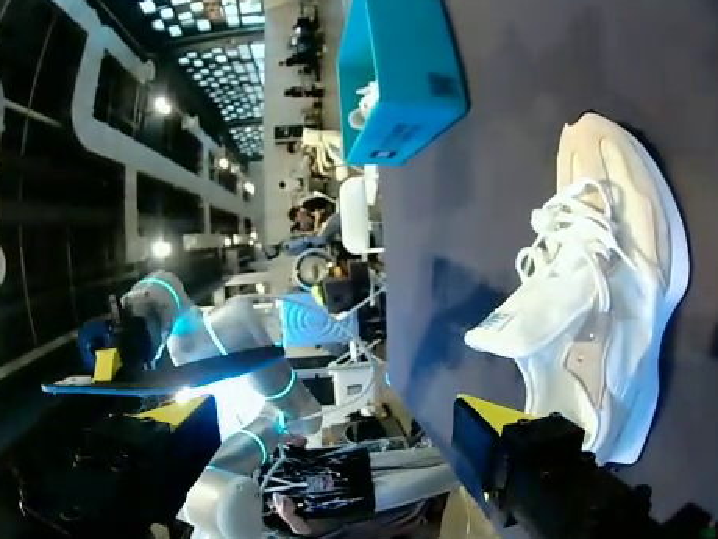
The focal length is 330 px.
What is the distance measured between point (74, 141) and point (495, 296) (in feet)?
18.715

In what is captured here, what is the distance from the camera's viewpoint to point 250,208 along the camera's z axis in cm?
758.5

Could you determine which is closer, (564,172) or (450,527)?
(564,172)

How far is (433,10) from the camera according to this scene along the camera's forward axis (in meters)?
0.421

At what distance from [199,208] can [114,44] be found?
450.5cm

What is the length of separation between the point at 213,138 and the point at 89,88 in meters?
4.077

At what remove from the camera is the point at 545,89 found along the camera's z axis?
0.274 metres

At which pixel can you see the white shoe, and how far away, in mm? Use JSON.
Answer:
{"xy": [598, 302], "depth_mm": 152}

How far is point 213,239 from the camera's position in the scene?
7.197 meters

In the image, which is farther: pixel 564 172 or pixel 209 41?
pixel 209 41

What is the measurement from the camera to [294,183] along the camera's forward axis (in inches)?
280.01

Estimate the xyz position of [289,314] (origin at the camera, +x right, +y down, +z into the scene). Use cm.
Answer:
(-70.0, 45.7, 324.7)

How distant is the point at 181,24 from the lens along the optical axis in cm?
469.4

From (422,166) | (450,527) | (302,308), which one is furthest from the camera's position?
(302,308)

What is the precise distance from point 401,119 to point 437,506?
297.4 centimetres

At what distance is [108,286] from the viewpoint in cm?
449.4

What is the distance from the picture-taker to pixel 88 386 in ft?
0.708

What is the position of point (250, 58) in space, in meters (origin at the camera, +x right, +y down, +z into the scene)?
(-2.367, -4.836, 6.062)
